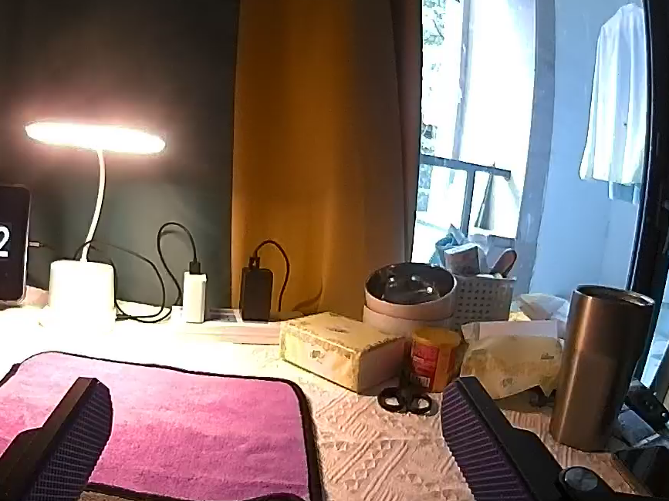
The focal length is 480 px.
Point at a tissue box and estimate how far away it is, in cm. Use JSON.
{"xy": [327, 344], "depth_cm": 51.3}
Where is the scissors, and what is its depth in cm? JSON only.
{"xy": [400, 397], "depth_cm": 47.9}
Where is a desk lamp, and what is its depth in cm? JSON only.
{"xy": [82, 289], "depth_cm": 60.1}
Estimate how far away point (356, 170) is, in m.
0.634
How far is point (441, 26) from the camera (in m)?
2.172
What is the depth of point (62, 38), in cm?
60.1
